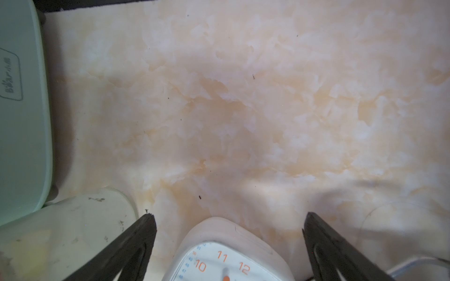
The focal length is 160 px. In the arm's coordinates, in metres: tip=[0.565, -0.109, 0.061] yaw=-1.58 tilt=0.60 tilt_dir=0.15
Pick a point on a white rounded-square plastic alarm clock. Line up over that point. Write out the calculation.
White rounded-square plastic alarm clock: pixel (221, 253)
Going straight down, the gripper lands at: (231, 203)
Offset right in the image ≈ -0.004 m
Offset up in the image ≈ -0.018 m
Image right, in the arm's axes = (cos(yaw), sin(yaw)) = (cos(-1.58), sin(-1.58)) = (-0.009, -1.000)
Image up, in the arm's axes = (-sin(yaw), cos(yaw)) = (1.000, -0.009)
Move = offset right * image right + offset up * image up = -0.004 * (-0.009, -1.000) + (-0.018) * (1.000, -0.009) = (-0.018, 0.004) m
New position = tip + move = (0.565, -0.109) + (-0.018, 0.004) = (0.547, -0.105) m
Distance to move = sqrt((-0.018)^2 + 0.004^2) = 0.018 m
Already lined up (within 0.02 m)? 0.018 < 0.02, so yes
